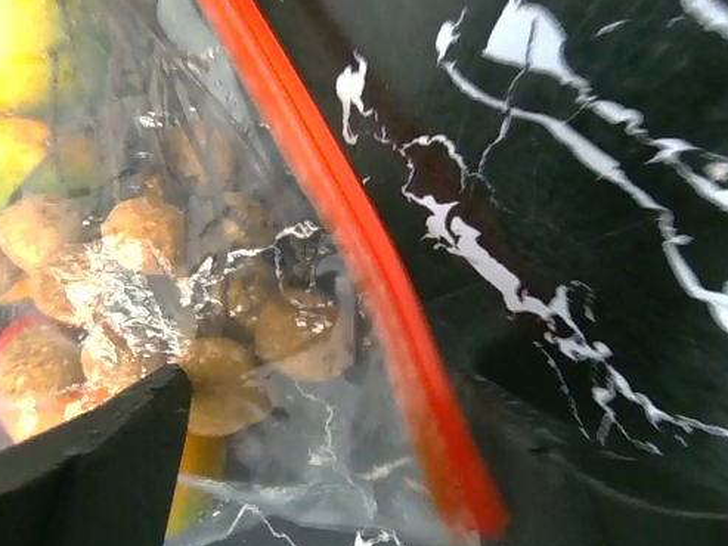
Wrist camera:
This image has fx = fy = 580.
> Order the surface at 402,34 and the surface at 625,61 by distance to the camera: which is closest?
the surface at 625,61
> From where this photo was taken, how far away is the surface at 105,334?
~160 mm
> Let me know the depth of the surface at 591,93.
~133 mm
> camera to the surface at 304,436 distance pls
~158 mm
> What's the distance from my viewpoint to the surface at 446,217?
~154 mm
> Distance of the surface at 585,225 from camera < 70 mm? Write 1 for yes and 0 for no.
0
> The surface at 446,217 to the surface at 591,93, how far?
~44 mm
